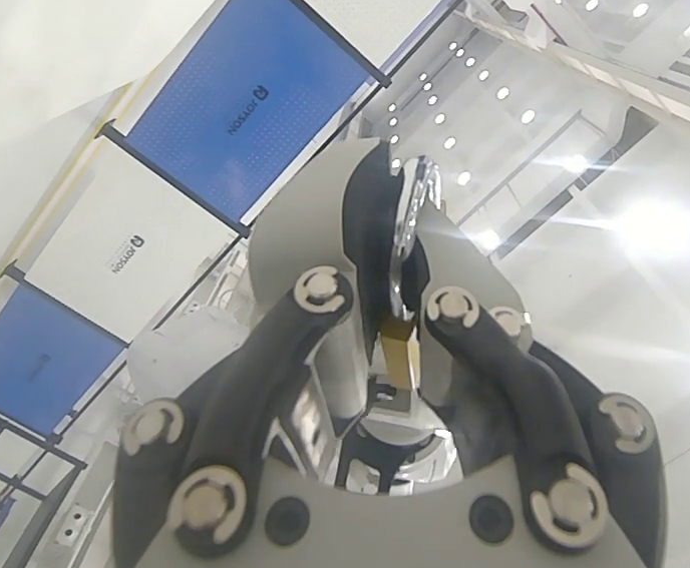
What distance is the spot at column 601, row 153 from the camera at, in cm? about 782.6 centimetres
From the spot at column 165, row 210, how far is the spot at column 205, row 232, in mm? about 314 millimetres
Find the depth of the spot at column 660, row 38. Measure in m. about 6.274 metres
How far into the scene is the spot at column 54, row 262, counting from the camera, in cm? about 394.2 centimetres
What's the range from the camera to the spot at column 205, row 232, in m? about 3.677 metres
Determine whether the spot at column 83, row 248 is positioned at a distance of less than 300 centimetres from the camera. no
